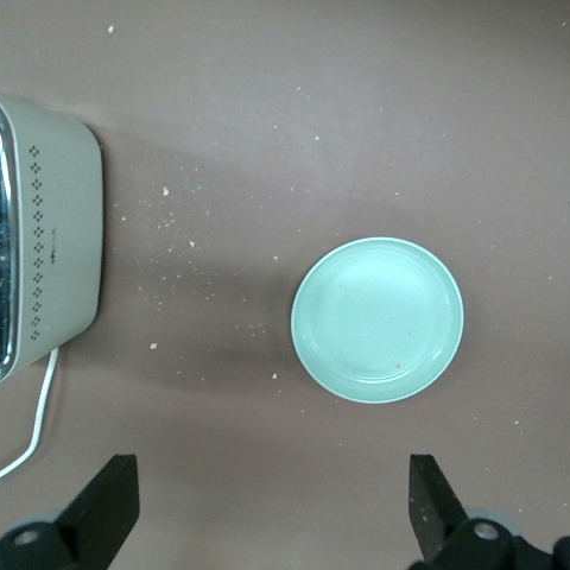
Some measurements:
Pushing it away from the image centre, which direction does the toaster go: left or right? left
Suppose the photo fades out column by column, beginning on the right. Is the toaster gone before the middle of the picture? no
